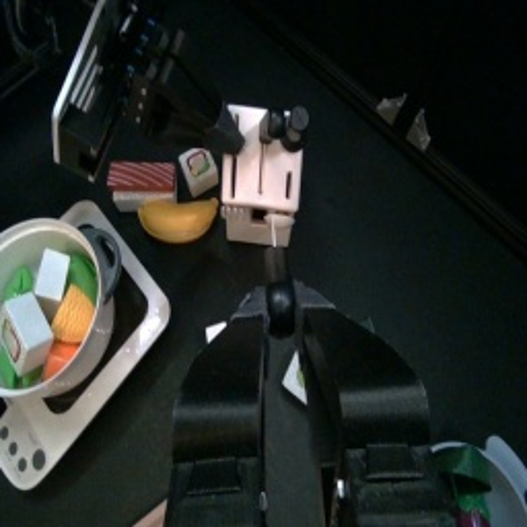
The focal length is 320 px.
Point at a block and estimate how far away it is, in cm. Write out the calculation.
Location: (200, 171)
Endpoints: (186, 175), (215, 165)
Size in the image = √((215 - 186)² + (175 - 165)²) = 31 px
True size ≈ 3.7 cm
Depth = focal length × true size / size in the image = 320 × 3.7 / 31 = 38.2 cm
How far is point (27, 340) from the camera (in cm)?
25.7
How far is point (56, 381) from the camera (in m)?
0.26
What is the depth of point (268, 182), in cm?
28.7
